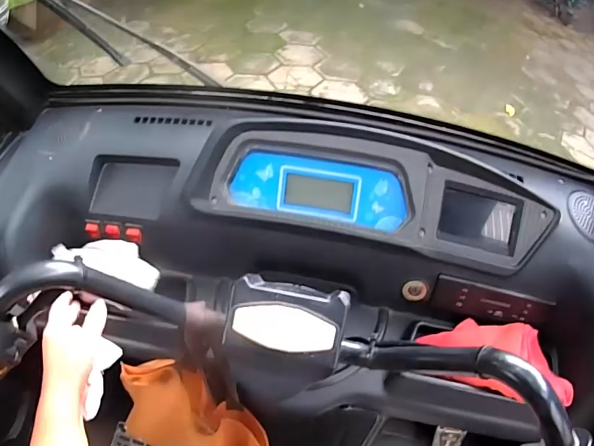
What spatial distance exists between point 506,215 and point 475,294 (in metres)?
0.11

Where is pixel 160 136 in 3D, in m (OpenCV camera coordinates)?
(-0.183, -0.124, 0.594)

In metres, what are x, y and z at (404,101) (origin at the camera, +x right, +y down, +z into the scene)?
(0.565, -0.635, 2.216)

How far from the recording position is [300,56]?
2.44 meters

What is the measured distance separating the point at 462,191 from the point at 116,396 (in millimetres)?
794

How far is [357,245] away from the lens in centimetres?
55.9

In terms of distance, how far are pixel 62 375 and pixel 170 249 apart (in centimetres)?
26.2

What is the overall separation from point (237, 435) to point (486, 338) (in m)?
0.34

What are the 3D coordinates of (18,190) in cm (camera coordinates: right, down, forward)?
(-38.3, -6.0, 54.2)

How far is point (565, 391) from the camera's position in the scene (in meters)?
0.47

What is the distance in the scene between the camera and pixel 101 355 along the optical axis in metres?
0.40

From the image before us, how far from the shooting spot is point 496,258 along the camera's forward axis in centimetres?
52.7

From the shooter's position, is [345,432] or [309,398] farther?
[345,432]

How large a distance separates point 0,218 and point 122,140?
204 mm

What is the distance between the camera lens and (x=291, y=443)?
67.3 cm

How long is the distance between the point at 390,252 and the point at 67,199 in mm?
435

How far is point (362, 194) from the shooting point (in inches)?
21.35

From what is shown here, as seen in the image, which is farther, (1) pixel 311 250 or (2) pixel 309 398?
(1) pixel 311 250

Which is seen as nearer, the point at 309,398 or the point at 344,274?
the point at 309,398

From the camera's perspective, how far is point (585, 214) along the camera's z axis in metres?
0.53

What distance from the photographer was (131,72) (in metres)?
2.42
